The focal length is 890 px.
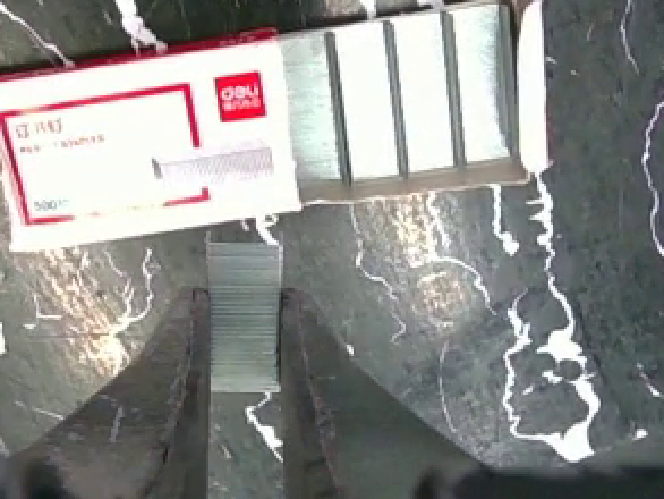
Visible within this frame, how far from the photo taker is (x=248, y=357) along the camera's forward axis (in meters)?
0.16

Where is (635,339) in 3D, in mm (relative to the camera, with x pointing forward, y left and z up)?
(231, -76, -22)

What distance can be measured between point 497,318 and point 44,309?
112 millimetres

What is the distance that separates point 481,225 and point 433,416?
0.05 metres

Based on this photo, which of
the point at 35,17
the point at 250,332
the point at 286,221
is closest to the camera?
the point at 250,332

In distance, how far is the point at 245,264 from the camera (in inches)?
6.09

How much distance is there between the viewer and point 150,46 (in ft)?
0.64

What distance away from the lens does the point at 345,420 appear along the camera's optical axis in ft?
0.30

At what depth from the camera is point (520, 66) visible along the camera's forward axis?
193 millimetres

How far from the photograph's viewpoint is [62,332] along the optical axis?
0.22 metres

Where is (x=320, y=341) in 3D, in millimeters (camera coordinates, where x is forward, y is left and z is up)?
(120, 2, -12)

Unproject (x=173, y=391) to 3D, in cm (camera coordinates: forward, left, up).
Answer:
(9.9, 1.8, -1.6)

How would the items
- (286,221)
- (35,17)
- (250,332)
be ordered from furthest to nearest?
1. (286,221)
2. (35,17)
3. (250,332)

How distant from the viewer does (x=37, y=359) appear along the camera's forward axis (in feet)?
0.72

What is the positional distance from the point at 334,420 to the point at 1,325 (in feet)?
0.48

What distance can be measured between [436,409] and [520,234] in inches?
2.00

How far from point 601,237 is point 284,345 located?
0.12 metres

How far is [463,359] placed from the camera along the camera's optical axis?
0.751 ft

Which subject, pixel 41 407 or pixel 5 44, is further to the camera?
pixel 41 407

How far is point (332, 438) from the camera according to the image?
0.09m

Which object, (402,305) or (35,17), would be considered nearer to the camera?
(35,17)

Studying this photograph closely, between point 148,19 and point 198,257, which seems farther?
point 198,257

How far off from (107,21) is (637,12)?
118 mm
